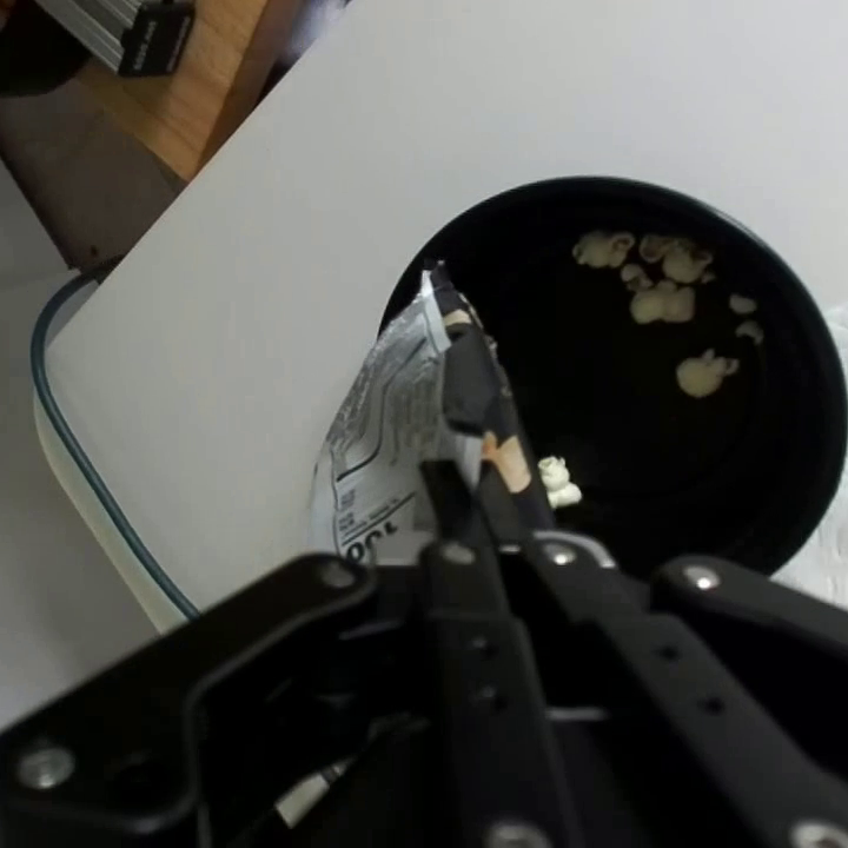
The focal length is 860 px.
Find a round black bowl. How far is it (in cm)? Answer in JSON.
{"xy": [708, 472], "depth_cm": 37.1}
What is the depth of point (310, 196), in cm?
43.1
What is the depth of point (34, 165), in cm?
158.7
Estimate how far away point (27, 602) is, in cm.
114.9
